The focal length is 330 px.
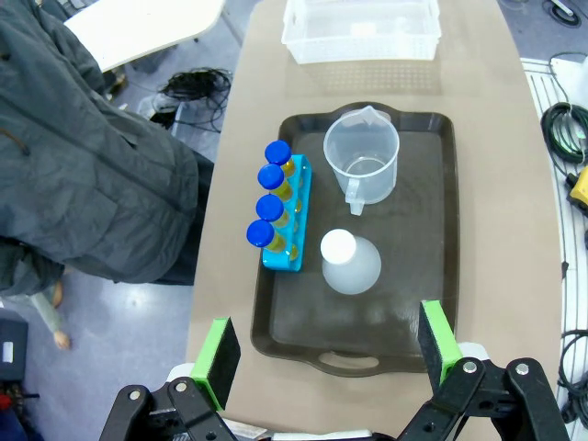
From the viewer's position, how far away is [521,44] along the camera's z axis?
1.356 metres

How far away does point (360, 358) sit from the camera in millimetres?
440

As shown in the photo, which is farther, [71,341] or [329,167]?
[71,341]

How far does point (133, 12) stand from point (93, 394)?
6.960 feet

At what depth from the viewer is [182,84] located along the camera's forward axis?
180.1cm

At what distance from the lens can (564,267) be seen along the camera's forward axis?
48.0cm

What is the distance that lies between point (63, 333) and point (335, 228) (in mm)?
2039

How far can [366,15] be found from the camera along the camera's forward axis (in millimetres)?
605

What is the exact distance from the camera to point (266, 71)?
636 mm

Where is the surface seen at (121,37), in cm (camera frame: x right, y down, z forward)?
(-77.8, -84.6, 118.6)

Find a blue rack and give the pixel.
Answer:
(287, 221)

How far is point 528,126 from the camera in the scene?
0.460 metres

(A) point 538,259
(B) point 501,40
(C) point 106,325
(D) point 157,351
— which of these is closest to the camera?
(A) point 538,259

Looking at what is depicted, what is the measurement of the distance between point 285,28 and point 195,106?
1.441 meters

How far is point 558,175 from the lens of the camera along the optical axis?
534 mm

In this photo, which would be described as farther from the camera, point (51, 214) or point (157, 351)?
point (157, 351)

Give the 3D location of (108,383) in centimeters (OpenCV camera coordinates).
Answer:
(-107.3, 90.9, 156.2)

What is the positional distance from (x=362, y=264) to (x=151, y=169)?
440 millimetres
